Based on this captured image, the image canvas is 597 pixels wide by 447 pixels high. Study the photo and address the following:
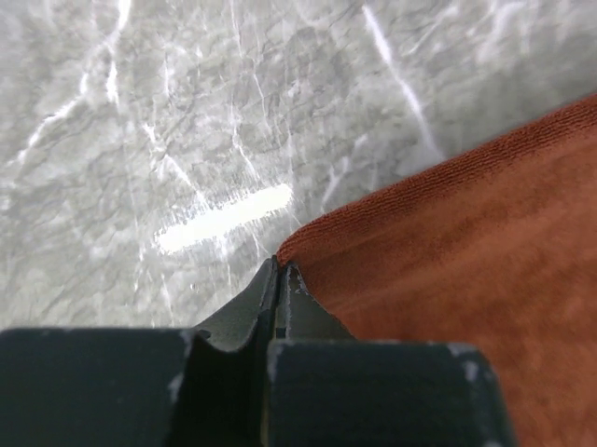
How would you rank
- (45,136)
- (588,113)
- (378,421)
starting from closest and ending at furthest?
(378,421) < (588,113) < (45,136)

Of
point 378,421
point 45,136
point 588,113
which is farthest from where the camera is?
point 45,136

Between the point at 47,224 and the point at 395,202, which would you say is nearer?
the point at 395,202

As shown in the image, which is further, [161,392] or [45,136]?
[45,136]

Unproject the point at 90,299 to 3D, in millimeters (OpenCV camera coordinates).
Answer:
(-118, 42, 207)

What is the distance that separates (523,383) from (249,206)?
17.1cm

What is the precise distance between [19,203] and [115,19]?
0.115 m

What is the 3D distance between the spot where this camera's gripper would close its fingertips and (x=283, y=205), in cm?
5.6

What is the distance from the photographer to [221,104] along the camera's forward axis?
0.637ft

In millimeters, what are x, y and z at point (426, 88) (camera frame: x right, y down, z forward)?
(67, -72, 189)

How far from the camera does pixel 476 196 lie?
0.584 feet

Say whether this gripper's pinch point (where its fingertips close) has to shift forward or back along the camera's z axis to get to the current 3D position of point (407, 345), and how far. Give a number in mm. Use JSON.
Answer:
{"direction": "back", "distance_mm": 116}

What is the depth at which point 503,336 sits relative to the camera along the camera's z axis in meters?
0.187

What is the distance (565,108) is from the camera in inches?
6.73

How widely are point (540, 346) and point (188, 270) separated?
0.190 meters

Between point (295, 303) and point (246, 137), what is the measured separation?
0.122 meters

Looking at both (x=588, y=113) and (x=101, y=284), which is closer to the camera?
(x=588, y=113)

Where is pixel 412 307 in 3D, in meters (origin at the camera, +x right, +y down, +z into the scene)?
(0.060, 0.042, 0.188)

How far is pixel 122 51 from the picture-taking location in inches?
7.64

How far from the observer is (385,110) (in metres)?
0.191

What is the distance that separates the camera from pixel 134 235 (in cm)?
20.2

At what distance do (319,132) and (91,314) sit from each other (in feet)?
0.539

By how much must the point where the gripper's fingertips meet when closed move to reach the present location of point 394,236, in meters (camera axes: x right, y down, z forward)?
(0.054, -0.013, 0.033)

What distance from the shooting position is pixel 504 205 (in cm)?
17.8

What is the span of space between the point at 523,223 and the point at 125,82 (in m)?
0.219

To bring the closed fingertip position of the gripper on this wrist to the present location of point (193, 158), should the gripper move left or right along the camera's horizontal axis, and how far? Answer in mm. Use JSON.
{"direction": "left", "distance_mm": 50}

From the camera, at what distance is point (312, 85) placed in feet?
0.628
